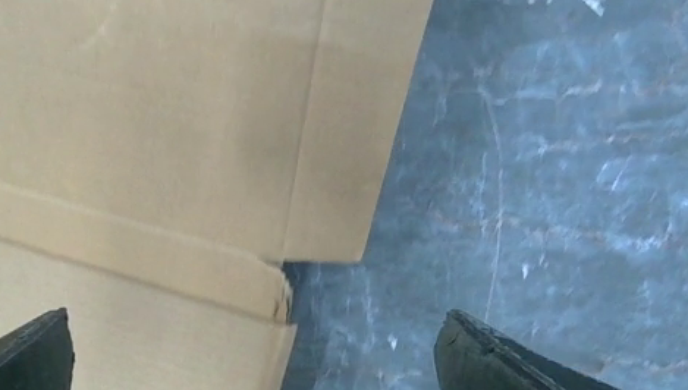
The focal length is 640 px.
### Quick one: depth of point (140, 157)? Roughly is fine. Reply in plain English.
From the lens, point (140, 157) is about 8 inches away.

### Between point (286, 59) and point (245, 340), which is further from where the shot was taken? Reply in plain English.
In this photo, of point (245, 340) and point (286, 59), the more distant one is point (245, 340).

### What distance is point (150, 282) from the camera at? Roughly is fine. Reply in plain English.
Relative to the camera, point (150, 282) sits at a depth of 10 inches.

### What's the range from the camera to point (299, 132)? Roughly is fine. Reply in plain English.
From the lens, point (299, 132) is about 8 inches away.

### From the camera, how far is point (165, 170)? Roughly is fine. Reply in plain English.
The scene depth at point (165, 170) is 8 inches.

